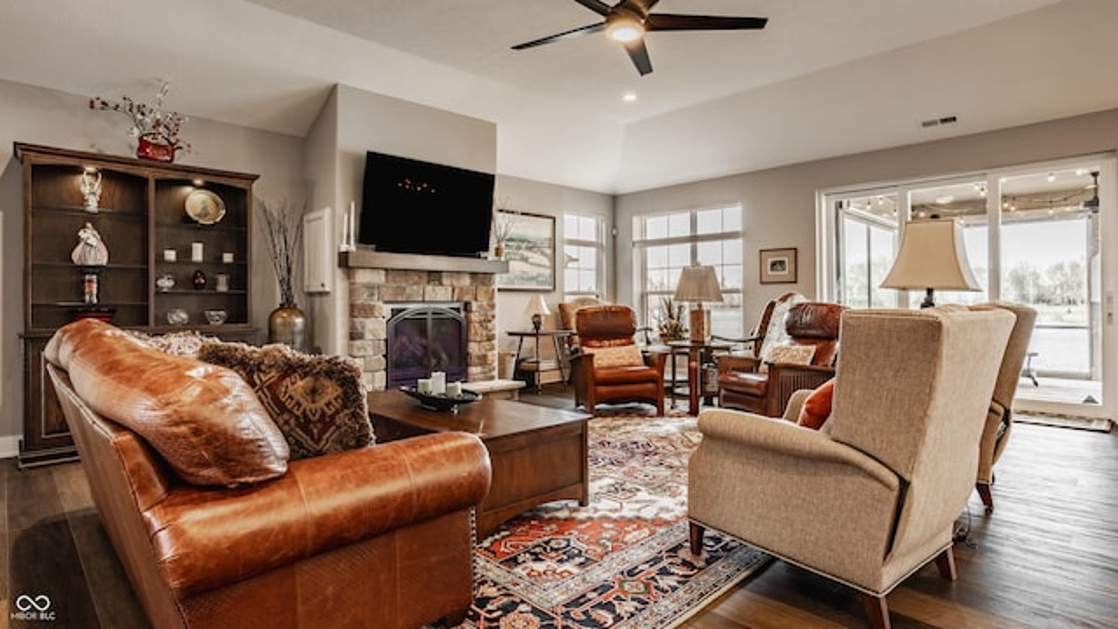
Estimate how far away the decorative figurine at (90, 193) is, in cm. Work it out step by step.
Opposite edges: (90, 168), (90, 213)
True size ≈ 32.4 cm
Size in pixels = 213 - 168 = 45 px
Focal length ≈ 600 px
Depth = focal length * true size / size in pixels = 600 * 32.4 / 45 = 432.0 cm
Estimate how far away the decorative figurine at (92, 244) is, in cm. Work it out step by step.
Opposite edges: (89, 222), (89, 266)
True size ≈ 32.6 cm
Size in pixels = 266 - 222 = 44 px
Depth = focal length * true size / size in pixels = 600 * 32.6 / 44 = 444.5 cm
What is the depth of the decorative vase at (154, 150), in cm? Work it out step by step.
Opposite edges: (136, 145), (177, 151)
True size ≈ 31.6 cm
Size in pixels = sqrt((177 - 136)^2 + (151 - 145)^2) = 41 px
Depth = focal length * true size / size in pixels = 600 * 31.6 / 41 = 462.4 cm
